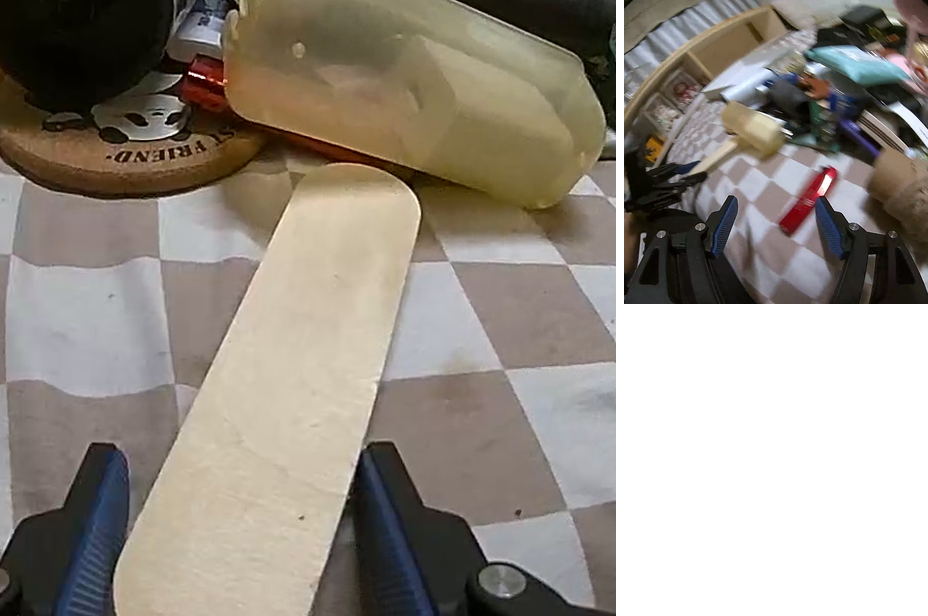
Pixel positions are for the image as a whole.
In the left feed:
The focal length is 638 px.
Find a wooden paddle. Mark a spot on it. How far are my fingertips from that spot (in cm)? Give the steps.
Where the fingertips would meet: pixel (230, 464), depth ≈ 13.1 cm
Wooden paddle: pixel (269, 418), depth ≈ 11.9 cm
Ahead = object depth - fingertip depth = 11.9 - 13.1 = -1.2 cm
Right of the fingertips ≈ 0.7 cm
Down from the fingertips ≈ -1.2 cm
Total distance = √(ahead² + right² + down²) = √((-1.2)² + 0.7² + (-1.2)²) = 1.8 cm
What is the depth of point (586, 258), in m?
0.171
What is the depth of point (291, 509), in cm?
10.7
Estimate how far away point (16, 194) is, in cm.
17.1
